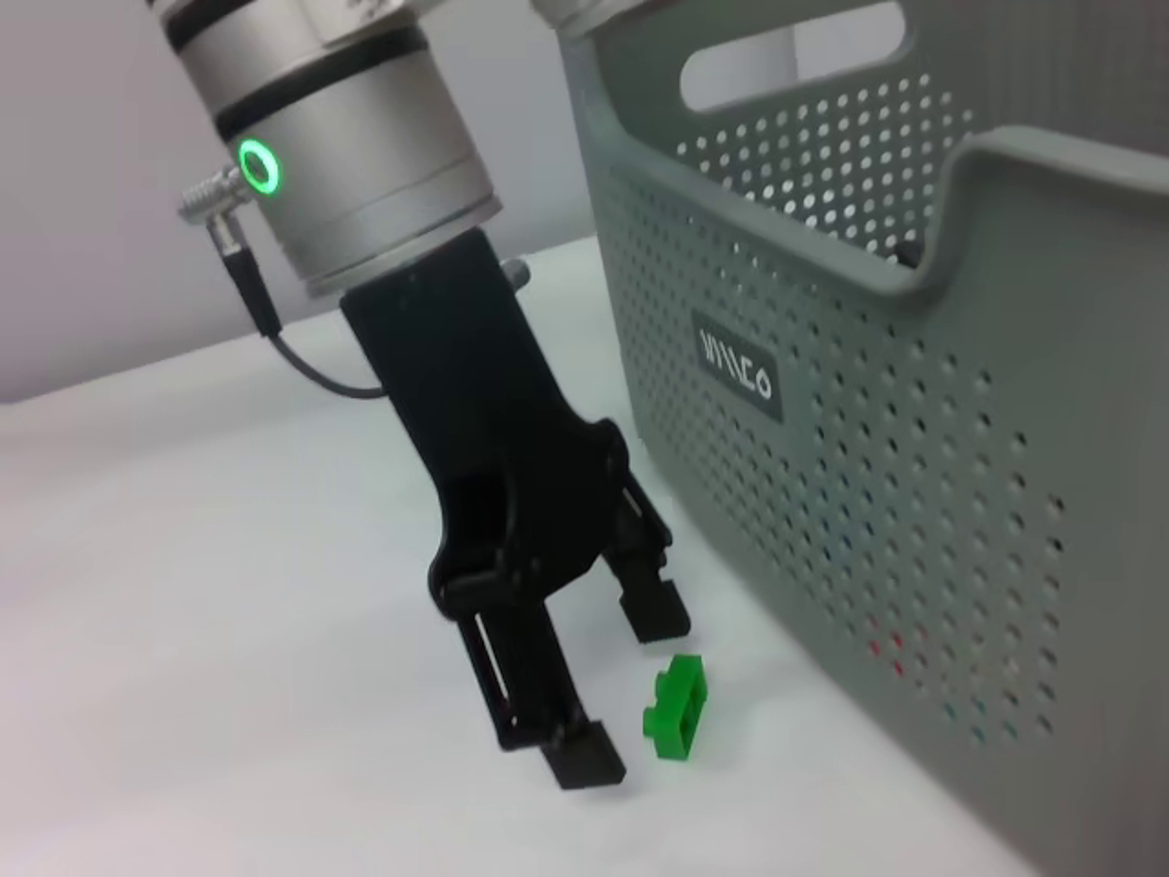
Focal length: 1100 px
If the camera pans right, will the perforated grey-green storage bin located at 914,475 drift toward the middle of the frame?
yes

What sign is the perforated grey-green storage bin located at 914,475's horizontal offset from centre if rightward counts as positive, positive or negative?
positive

